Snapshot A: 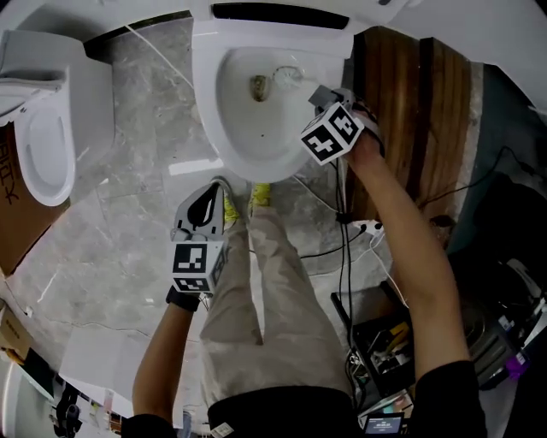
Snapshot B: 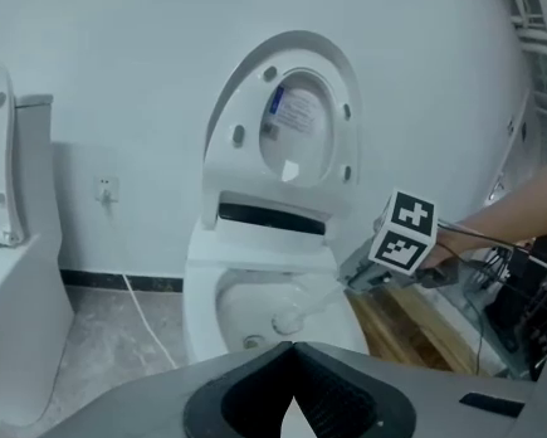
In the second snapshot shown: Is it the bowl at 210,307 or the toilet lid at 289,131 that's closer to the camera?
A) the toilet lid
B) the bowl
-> B) the bowl
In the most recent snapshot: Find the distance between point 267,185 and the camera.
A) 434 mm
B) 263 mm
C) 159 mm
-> A) 434 mm
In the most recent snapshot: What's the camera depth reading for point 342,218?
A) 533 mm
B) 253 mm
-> A) 533 mm
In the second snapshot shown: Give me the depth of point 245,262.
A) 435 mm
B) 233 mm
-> A) 435 mm
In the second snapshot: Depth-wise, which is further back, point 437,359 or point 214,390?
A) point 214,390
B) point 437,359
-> B) point 437,359
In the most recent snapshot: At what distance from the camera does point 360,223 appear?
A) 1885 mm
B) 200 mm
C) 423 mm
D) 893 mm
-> D) 893 mm
